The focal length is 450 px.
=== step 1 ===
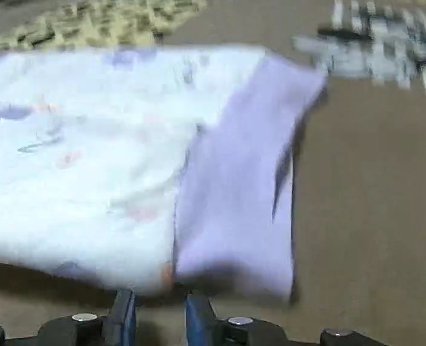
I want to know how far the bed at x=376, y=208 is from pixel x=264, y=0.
approximately 486 mm
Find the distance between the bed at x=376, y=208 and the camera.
approximately 224 mm
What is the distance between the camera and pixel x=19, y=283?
approximately 198 mm
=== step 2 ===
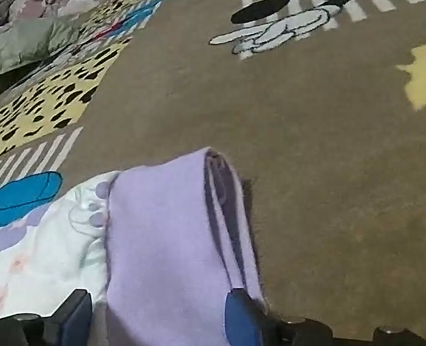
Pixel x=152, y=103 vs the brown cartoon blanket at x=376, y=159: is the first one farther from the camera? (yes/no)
yes
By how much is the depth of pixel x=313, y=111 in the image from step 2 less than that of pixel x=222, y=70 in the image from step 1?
84 mm
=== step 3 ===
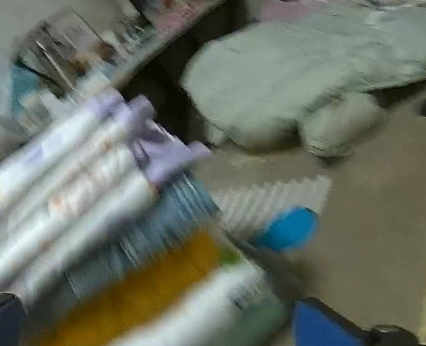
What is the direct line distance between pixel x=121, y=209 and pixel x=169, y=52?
approximately 1470 mm
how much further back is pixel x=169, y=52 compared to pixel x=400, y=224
approximately 1214 mm
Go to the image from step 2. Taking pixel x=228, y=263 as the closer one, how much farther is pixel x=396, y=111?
approximately 44 mm
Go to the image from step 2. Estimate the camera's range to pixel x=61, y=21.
approximately 990 mm
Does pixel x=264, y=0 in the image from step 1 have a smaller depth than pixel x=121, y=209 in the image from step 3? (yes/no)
no
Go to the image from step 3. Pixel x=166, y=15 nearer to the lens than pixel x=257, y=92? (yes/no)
no
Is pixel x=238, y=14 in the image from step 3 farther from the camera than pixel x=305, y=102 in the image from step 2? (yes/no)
yes
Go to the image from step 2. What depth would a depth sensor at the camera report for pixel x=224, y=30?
approximately 446 mm
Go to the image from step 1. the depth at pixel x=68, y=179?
approximately 208 mm
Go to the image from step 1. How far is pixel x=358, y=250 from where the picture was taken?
approximately 199 mm
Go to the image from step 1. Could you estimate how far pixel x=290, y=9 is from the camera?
approximately 579 mm
